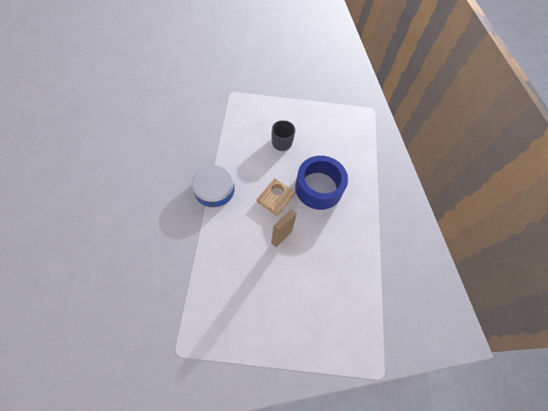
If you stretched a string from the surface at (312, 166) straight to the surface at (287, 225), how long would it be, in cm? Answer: 17.1
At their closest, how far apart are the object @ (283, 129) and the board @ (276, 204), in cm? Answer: 7.9
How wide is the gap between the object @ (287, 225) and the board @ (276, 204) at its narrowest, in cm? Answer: 3.1
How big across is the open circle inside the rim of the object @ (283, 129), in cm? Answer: 4.6
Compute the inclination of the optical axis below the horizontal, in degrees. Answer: 64
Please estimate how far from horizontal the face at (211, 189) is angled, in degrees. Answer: 0
